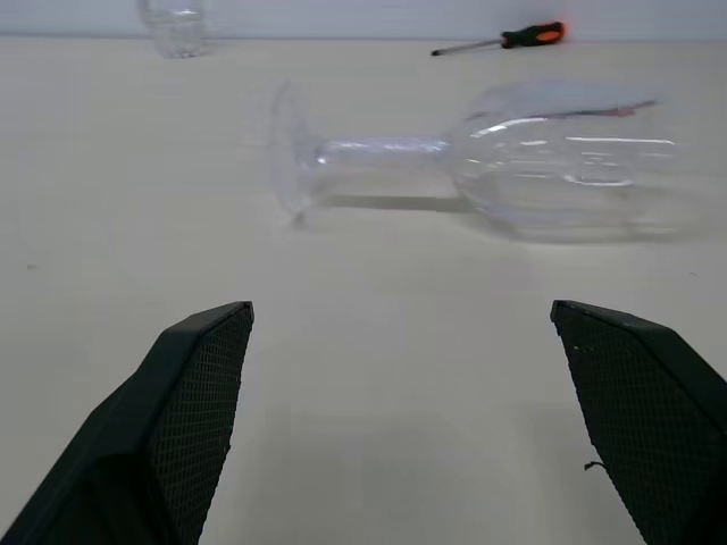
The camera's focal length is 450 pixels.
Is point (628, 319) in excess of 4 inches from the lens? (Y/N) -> N
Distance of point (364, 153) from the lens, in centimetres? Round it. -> 27 centimetres
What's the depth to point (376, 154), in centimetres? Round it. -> 27 centimetres
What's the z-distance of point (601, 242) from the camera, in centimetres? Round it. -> 22 centimetres
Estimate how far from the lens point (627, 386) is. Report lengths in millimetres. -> 75 millimetres
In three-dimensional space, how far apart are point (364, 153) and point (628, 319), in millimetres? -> 211 millimetres
